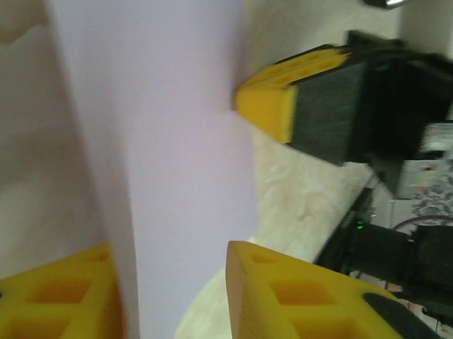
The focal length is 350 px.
What distance along the pointing axis separates the jaws from the paper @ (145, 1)?
=> 9 centimetres
I'm aiming for the paper: left or right from here?
=> left
Self-check: in my camera frame, up or down to aim at the paper?
=> up
